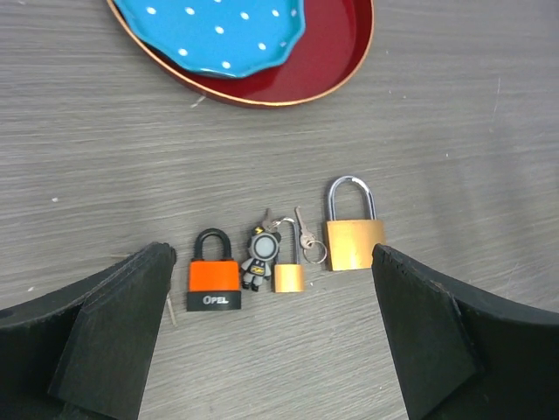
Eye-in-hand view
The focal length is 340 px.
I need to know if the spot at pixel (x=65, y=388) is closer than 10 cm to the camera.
Yep.
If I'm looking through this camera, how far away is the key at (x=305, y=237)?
34.5 cm.
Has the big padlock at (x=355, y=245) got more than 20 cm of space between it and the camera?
Yep.
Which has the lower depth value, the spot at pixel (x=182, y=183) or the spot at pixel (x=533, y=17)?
The spot at pixel (x=182, y=183).
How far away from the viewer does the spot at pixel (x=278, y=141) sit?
36.0 cm.
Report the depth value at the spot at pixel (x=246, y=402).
29.7 cm.
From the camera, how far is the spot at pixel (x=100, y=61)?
31.9 cm.
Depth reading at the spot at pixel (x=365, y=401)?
33.1 cm.
